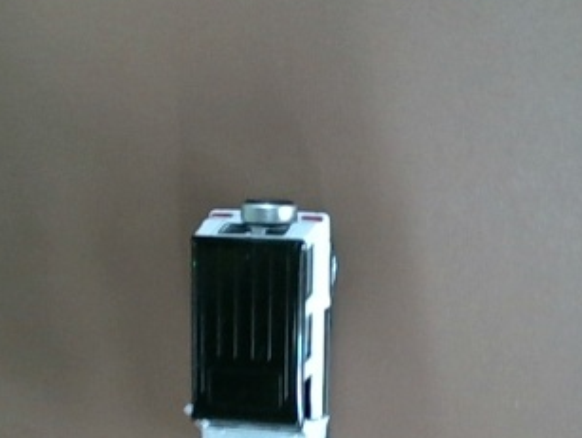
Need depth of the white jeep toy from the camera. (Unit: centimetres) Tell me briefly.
26.7cm from the camera.

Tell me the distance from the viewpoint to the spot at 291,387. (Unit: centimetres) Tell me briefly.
26.5cm from the camera.

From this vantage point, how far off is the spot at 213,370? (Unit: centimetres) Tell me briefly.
The spot at 213,370 sits about 27.0cm away.

